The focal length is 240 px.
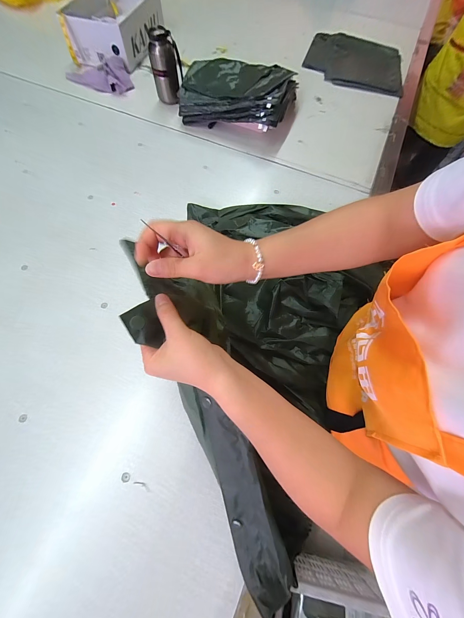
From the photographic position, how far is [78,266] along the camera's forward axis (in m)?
0.556

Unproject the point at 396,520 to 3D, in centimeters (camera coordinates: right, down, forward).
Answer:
(13.1, 16.8, 18.9)

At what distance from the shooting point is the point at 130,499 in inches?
15.50

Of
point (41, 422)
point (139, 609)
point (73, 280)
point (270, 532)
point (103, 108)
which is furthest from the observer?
point (103, 108)

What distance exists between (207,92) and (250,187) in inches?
13.28

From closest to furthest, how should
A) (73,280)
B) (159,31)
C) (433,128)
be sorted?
(73,280)
(159,31)
(433,128)

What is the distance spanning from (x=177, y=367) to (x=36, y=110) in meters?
1.066

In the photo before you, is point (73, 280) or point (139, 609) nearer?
point (139, 609)

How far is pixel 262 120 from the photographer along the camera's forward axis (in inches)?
25.65

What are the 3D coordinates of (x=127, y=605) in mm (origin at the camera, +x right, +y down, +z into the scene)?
(-156, 439, 352)

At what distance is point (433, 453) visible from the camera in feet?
0.568

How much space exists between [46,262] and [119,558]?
1.943 ft

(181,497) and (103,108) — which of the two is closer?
(181,497)

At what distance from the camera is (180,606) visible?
34.9cm

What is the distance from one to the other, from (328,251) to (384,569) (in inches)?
11.37

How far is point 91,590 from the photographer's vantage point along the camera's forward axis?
0.356 metres

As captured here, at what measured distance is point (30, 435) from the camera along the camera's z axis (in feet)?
1.394

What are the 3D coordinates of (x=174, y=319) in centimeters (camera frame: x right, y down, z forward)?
(-6.0, 1.1, 24.8)

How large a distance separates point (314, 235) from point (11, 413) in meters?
0.598

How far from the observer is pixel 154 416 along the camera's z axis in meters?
0.442

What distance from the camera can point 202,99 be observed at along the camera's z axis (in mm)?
712

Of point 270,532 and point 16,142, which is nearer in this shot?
point 270,532

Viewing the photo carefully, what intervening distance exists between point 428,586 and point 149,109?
1120 millimetres
